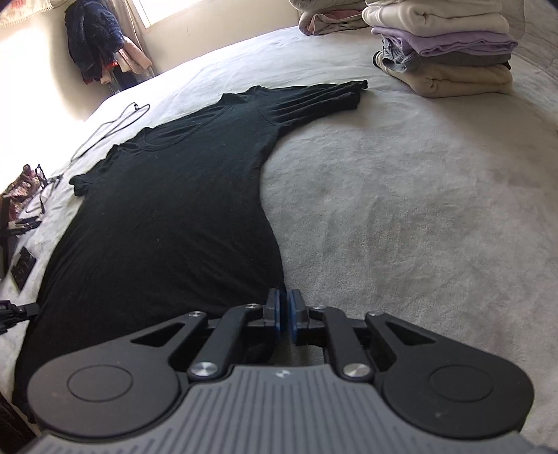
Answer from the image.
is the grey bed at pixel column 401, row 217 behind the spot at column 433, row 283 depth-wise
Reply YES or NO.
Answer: YES
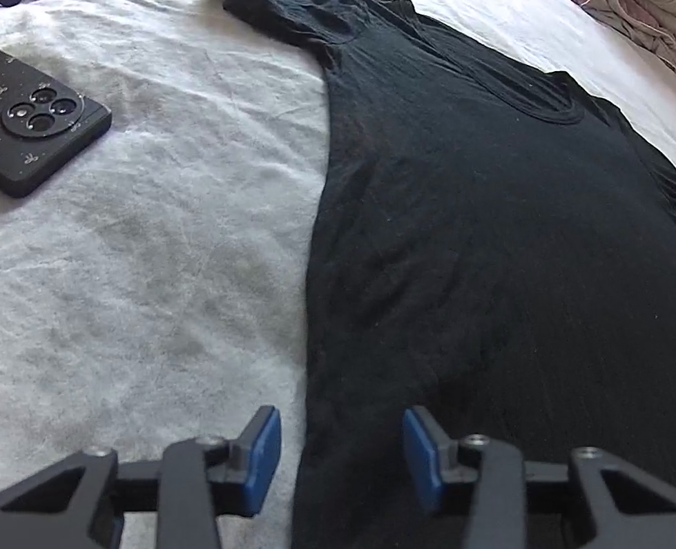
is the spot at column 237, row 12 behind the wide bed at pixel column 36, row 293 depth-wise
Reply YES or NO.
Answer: YES
